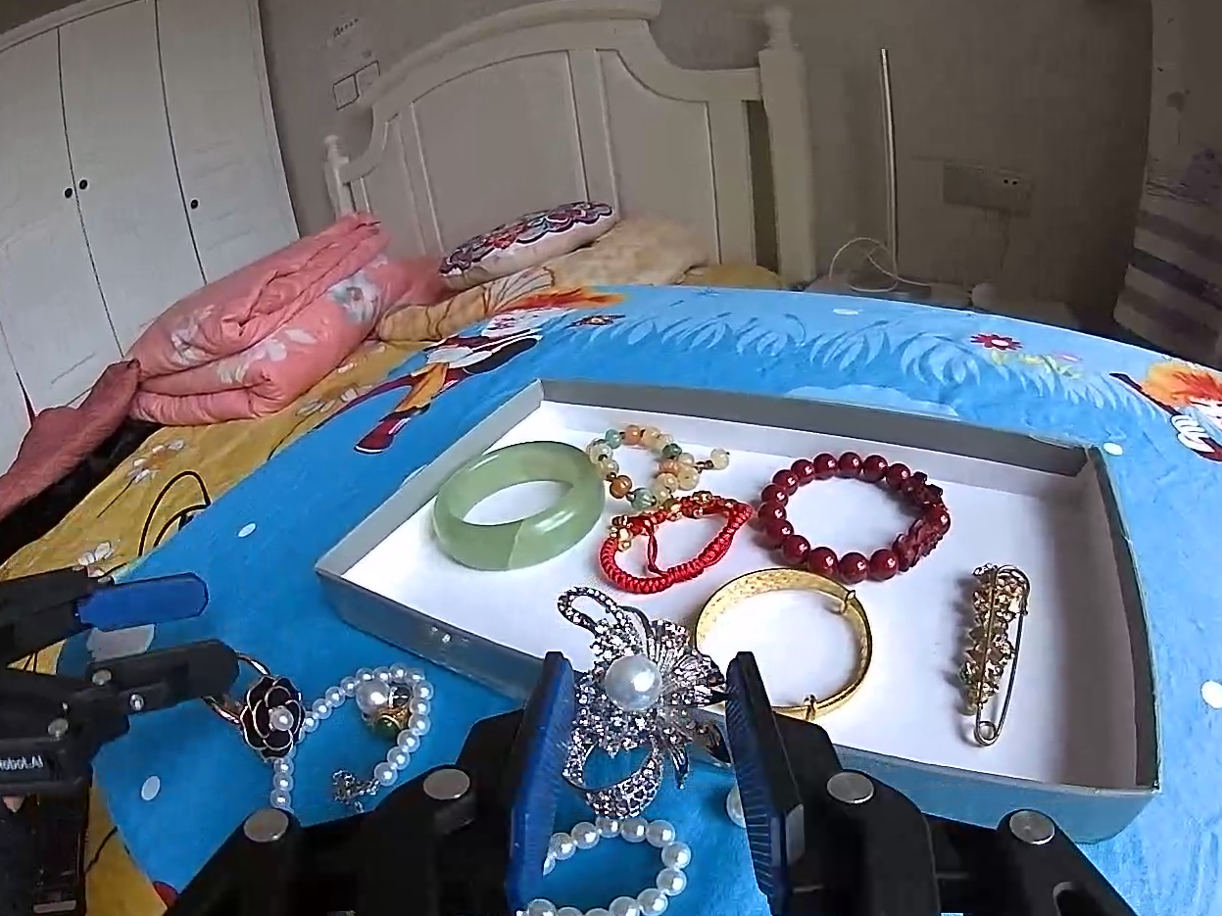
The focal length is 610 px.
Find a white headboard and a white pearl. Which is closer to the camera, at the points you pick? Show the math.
White headboard: at (540, 105), depth ~ 114.4 cm
White pearl: at (633, 680), depth ~ 11.4 cm
Compare the depths: 11.4 < 114.4
Answer: white pearl
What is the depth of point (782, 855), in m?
0.067
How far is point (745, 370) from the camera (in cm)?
37.7
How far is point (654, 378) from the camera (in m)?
0.383
